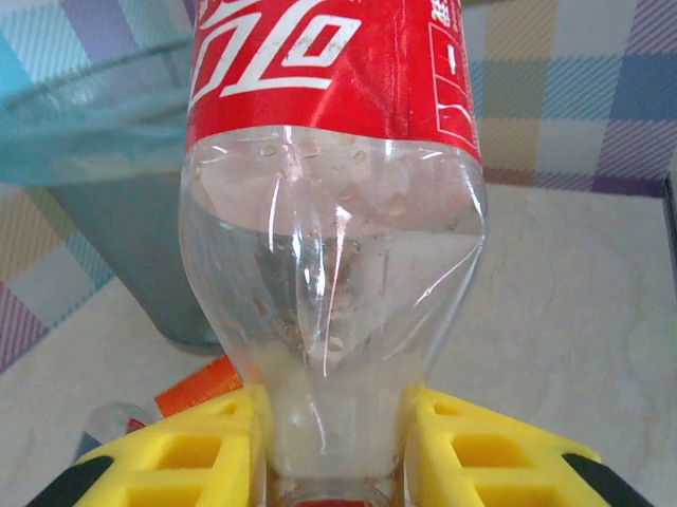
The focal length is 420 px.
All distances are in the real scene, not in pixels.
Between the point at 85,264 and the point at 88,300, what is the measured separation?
0.057 m

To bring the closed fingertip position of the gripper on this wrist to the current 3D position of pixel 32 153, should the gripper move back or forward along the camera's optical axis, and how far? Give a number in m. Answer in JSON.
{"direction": "forward", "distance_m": 0.186}

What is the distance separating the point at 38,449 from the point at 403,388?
19.48 inches

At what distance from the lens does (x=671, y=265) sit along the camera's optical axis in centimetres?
46.1

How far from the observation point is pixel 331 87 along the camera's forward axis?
7.1 cm

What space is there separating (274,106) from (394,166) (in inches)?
0.92

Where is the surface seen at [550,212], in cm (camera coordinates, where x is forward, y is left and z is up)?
(56.9, -30.0, 5.8)

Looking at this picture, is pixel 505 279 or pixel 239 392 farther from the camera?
pixel 505 279

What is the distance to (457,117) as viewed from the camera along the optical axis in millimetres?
81

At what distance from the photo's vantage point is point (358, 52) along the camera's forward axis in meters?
0.073

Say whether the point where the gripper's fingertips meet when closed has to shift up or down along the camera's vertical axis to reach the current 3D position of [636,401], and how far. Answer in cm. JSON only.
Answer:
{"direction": "down", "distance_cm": 9.1}

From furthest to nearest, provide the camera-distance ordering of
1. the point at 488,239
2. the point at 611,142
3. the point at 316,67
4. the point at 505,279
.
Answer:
the point at 611,142
the point at 488,239
the point at 505,279
the point at 316,67

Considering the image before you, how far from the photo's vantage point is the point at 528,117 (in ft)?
2.074

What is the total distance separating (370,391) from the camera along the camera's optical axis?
73 mm

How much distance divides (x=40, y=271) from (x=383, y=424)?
0.634 metres

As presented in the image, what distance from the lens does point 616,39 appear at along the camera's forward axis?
527 millimetres

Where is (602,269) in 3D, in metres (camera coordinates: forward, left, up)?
(0.473, -0.310, -0.017)

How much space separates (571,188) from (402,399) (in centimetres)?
71.3

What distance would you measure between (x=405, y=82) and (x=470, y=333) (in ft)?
1.319

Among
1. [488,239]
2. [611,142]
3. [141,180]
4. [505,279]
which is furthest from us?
[611,142]

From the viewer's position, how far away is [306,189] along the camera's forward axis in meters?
0.071

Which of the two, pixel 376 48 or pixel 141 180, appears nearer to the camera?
pixel 376 48

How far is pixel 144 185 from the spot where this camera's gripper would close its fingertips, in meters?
0.290

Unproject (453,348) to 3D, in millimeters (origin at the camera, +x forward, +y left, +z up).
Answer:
(427, -124, -96)

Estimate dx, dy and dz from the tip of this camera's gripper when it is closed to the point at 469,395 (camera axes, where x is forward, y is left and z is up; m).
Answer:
(0.292, -0.126, -0.096)

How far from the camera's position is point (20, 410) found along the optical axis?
0.462 metres
